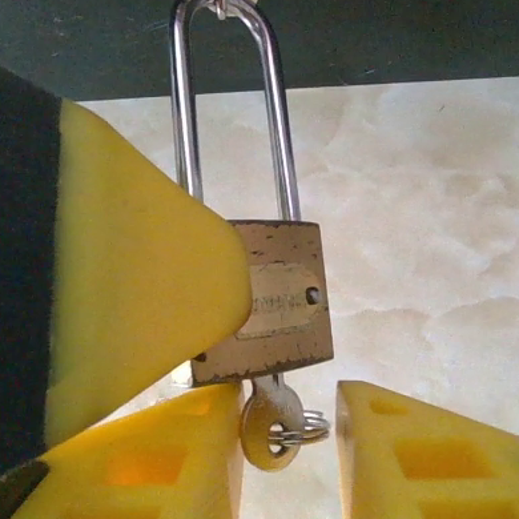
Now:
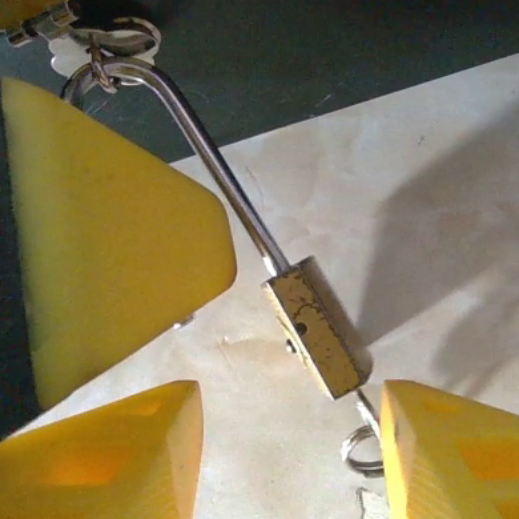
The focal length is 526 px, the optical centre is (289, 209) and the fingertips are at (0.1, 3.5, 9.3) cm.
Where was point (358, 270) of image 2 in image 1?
[369, 210]
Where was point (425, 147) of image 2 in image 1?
[444, 113]
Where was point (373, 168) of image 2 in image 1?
[395, 123]
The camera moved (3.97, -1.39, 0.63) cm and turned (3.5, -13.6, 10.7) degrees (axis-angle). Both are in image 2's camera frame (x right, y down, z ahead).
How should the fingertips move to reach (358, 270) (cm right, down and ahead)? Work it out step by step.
Match in image 1: (369, 210)
Lens distortion: small
Without the rotation = (369, 210) rotated by (-3.5, 13.6, -10.7) degrees = (505, 215)
Disparity in x = 505 - 358 = 147 px
Pixels from centre = 505 - 289 = 216 px
Depth = (focal length · move right - pixels from centre · move ahead) / disparity = (526 · 3.97 - 216 · 0.63) / 147 = (2088.22 - 136.08) / 147 = 1952.14 / 147 = 13.3 cm
Right of the camera = (x - centre x) · depth / focal length = (358 - 289) · 13.3 / 526 = 1.7 cm
Down from the camera = (y - centre y) · depth / focal length = (270 - 209) · 13.3 / 526 = 1.5 cm
Offset = (right, down, depth) - fingertips = (1.7, 1.5, 13.3) - (0.1, 3.5, 9.3) = (1.6, -2.0, 4.0) cm
Between the fingers? no
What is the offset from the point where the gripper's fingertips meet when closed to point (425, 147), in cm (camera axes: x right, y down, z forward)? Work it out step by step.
Match in image 1: (444, 113)
Lens distortion: small
Without the rotation = (444, 113) rotated by (-3.5, 13.6, -10.7) degrees = (569, 96)
Disparity in x = 569 - 425 = 144 px
Pixels from centre = 569 - 289 = 280 px
Depth = (focal length · move right - pixels from centre · move ahead) / disparity = (526 · 3.97 - 280 · 0.63) / 144 = (2088.22 - 176.4) / 144 = 1911.82 / 144 = 13.3 cm
Right of the camera = (x - centre x) · depth / focal length = (425 - 289) · 13.3 / 526 = 3.4 cm
Down from the camera = (y - centre y) · depth / focal length = (147 - 209) · 13.3 / 526 = -1.6 cm
Offset = (right, down, depth) - fingertips = (3.4, -1.6, 13.3) - (0.1, 3.5, 9.3) = (3.3, -5.1, 4.0) cm
Between the fingers? no
